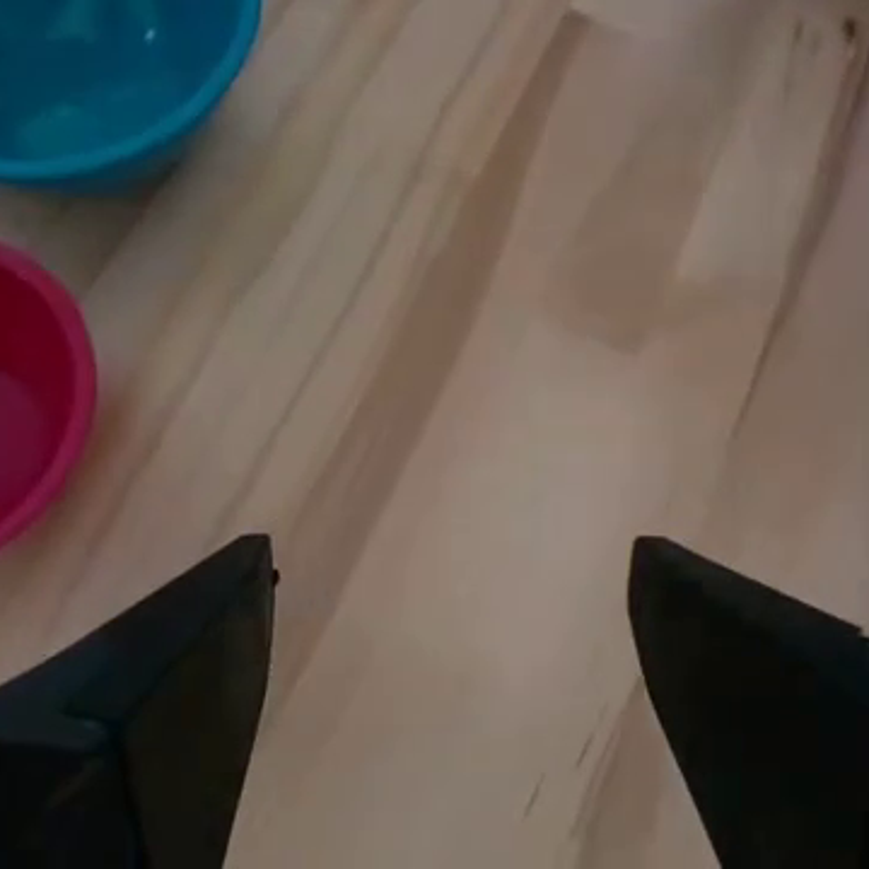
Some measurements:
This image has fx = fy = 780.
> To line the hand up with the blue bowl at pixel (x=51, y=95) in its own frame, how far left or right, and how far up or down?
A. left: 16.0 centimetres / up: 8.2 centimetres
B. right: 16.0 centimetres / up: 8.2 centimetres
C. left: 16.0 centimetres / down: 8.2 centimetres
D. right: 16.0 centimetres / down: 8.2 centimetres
A. left: 16.0 centimetres / up: 8.2 centimetres
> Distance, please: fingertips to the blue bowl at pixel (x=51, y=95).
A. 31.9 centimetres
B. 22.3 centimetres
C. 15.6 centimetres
A. 31.9 centimetres
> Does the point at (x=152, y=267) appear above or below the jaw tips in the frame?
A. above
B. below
A. above
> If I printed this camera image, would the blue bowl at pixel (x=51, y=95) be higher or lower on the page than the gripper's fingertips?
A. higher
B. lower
A. higher
